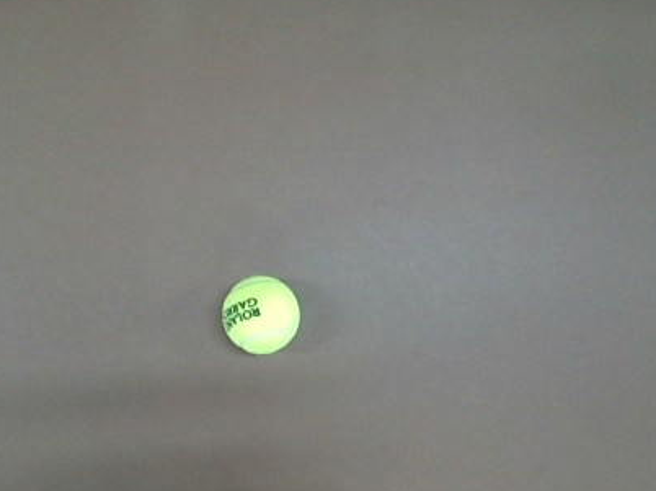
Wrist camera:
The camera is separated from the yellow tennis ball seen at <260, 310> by 52.5 centimeters.
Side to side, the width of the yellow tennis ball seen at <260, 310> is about 6.5 centimeters.
